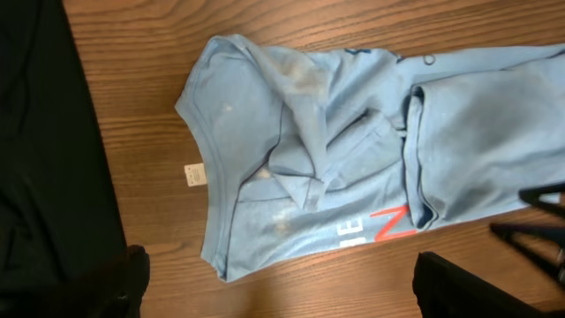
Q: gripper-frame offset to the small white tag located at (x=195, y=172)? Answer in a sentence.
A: Move 0.104 m to the left, 0.091 m down and 0.226 m forward.
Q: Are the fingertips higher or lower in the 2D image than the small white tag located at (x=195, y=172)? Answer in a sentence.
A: The fingertips are lower in the 2D image.
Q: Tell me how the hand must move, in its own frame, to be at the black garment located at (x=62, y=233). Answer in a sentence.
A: Move 0.258 m to the left, 0.151 m down and 0.187 m forward.
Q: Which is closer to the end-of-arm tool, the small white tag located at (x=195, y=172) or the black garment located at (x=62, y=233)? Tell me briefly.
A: The small white tag.
